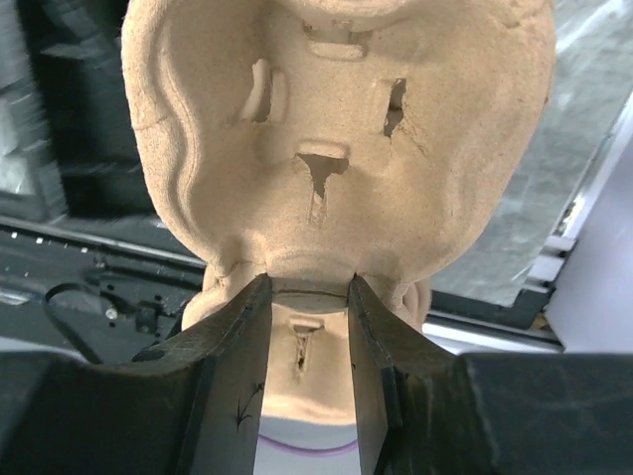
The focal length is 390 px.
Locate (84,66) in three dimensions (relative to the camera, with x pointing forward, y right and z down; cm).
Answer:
(13.0, -7.7, -5.7)

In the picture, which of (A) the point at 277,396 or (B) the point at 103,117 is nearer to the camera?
(B) the point at 103,117

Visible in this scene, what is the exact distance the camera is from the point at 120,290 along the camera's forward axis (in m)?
0.331

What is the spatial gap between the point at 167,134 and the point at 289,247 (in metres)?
0.055

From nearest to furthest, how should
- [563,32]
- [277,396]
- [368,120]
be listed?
[368,120] → [277,396] → [563,32]

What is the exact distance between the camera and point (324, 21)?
108 millimetres

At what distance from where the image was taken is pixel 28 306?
13.71 inches

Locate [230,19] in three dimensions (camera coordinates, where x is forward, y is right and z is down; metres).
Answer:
(0.107, -0.024, -0.060)

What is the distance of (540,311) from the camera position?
0.342 metres

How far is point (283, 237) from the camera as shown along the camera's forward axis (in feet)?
0.460

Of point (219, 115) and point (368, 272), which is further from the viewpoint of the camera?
point (368, 272)

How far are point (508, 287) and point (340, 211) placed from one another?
0.228 metres

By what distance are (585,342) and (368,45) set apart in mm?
304

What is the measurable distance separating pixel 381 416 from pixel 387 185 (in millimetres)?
95

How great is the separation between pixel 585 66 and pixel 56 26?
279mm

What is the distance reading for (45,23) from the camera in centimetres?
11.8

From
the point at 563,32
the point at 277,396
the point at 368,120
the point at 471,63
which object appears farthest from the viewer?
the point at 563,32

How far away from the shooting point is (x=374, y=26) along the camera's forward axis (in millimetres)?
112

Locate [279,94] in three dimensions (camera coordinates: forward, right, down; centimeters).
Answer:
(13.5, -1.3, -5.0)

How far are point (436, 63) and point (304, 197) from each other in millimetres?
62

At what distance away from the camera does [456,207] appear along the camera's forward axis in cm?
12.0

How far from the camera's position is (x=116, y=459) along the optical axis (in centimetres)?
4.6

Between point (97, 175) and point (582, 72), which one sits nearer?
point (97, 175)
